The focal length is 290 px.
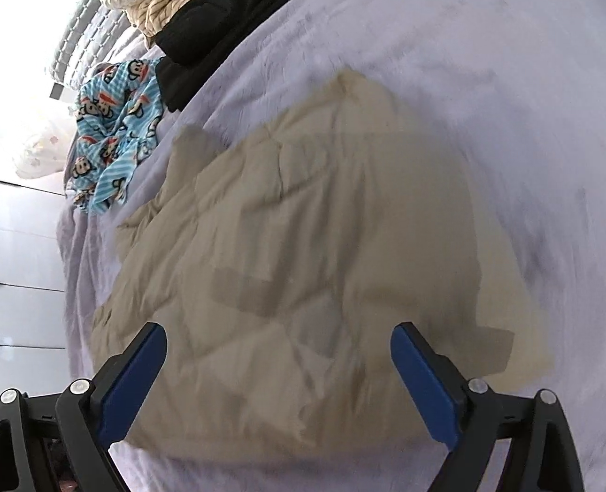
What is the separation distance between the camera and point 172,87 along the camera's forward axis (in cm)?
40.6

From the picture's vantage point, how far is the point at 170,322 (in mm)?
216

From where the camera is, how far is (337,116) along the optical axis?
0.593 feet

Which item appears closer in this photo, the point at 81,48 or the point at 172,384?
the point at 172,384

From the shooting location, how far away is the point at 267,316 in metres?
0.167

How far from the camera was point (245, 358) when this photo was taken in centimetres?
17.1

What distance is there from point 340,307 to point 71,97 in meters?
2.134

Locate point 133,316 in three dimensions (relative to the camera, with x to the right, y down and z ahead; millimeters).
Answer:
(-176, 74, 259)

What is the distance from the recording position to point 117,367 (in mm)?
74

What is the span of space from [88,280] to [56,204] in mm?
1536

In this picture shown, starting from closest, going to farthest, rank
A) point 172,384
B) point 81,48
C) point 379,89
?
1. point 379,89
2. point 172,384
3. point 81,48

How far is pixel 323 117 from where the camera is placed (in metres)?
0.187

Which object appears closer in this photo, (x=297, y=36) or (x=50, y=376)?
(x=297, y=36)

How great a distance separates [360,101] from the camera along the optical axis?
17.6 cm

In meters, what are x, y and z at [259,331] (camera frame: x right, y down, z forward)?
(-0.026, 0.051, 0.168)

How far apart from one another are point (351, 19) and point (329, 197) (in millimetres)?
235

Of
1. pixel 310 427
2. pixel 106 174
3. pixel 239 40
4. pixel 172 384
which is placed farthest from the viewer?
pixel 106 174

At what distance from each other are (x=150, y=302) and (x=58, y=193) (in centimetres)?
211.7

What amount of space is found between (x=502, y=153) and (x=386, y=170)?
3.36 inches

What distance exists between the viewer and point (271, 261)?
0.550 ft

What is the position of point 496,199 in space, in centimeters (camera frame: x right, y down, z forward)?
(11.9, -2.8, 14.8)

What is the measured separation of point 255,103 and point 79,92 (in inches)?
22.77
